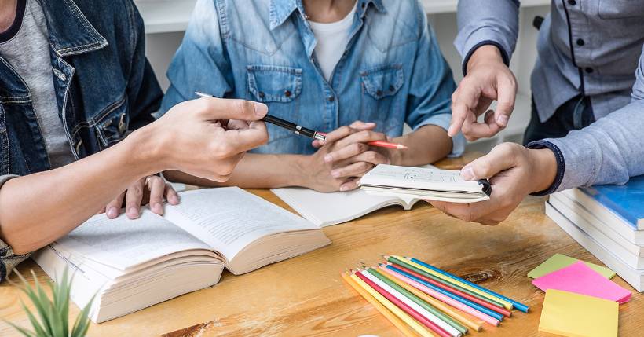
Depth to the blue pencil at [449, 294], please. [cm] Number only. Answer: 97.7
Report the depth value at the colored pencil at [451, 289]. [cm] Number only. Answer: 98.7
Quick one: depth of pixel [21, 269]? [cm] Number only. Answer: 105.9
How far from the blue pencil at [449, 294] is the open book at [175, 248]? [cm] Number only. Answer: 29.6
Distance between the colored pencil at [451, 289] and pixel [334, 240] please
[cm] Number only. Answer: 19.0
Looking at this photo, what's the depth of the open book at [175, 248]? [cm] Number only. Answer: 99.5
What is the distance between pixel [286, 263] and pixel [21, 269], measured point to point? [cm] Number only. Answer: 30.2
